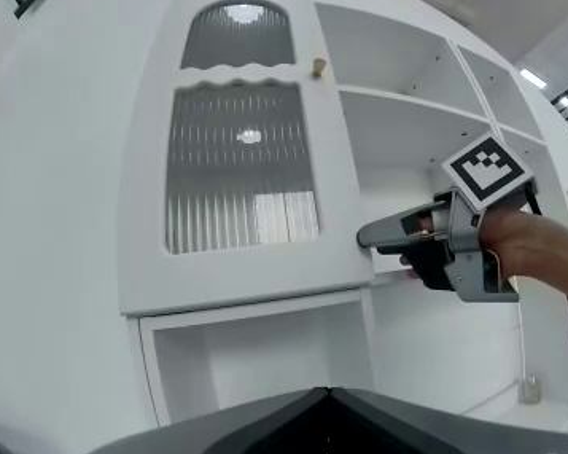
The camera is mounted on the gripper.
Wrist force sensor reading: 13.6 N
Q1. how far between the door at [242, 176] and the open niche at [260, 357]
A1. 371 mm

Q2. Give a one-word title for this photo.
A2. Cabinet

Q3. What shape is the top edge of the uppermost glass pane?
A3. The top edge of the uppermost pane is a rounded arch.

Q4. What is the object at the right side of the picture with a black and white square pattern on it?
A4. It is a hand-held gripper with a printed marker attached to it.

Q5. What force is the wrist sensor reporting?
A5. The wrist sensor is reporting a force of 13.6 N.

